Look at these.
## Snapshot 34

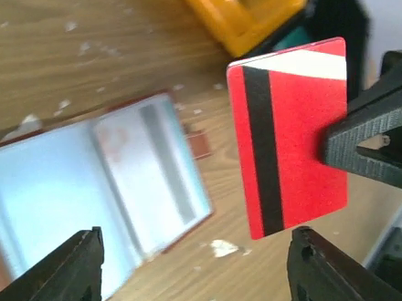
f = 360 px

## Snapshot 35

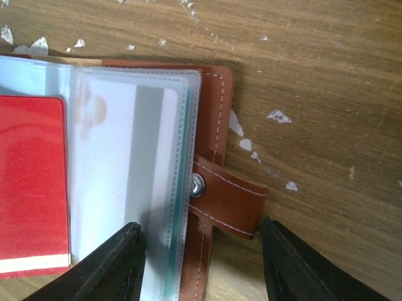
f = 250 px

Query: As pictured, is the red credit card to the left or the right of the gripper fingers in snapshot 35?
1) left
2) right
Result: 1) left
